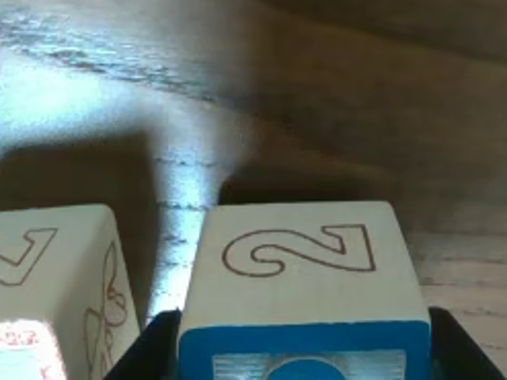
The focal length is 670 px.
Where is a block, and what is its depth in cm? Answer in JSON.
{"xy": [306, 327], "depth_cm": 7.6}
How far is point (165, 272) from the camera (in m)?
0.114
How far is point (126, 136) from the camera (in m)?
0.106
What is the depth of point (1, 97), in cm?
10.3
